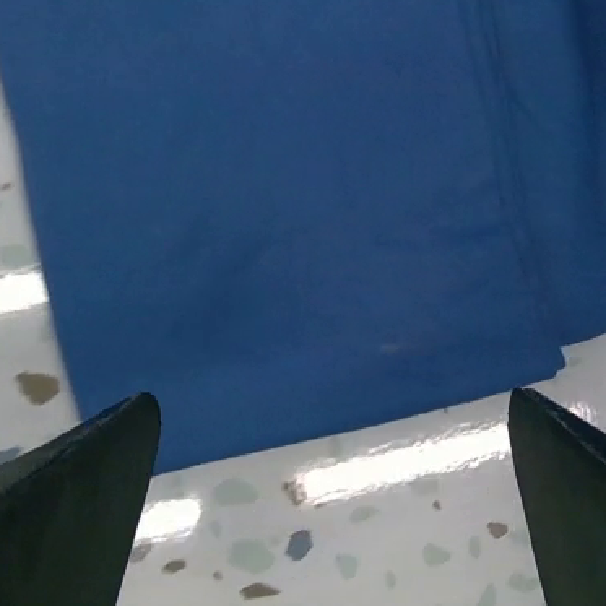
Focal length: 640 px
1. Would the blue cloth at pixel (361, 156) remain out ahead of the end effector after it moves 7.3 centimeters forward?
yes
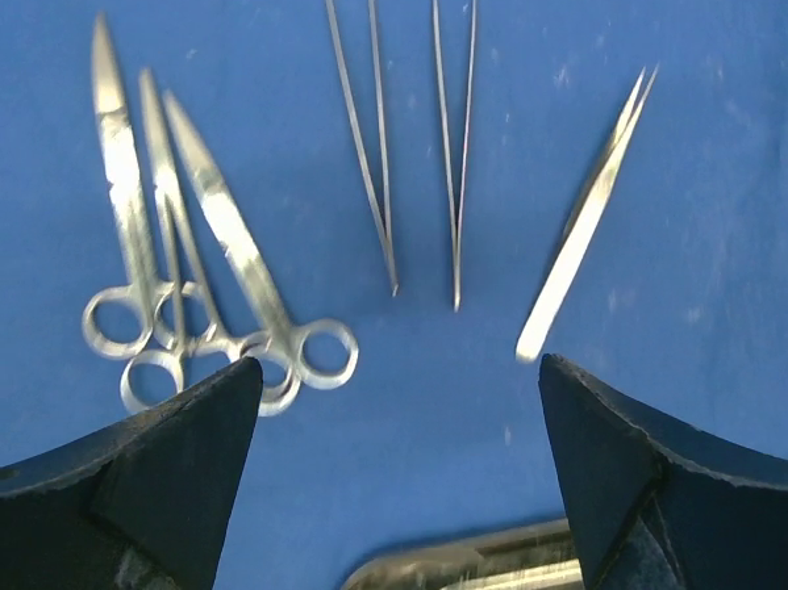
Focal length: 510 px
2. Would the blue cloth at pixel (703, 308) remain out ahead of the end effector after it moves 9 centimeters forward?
no
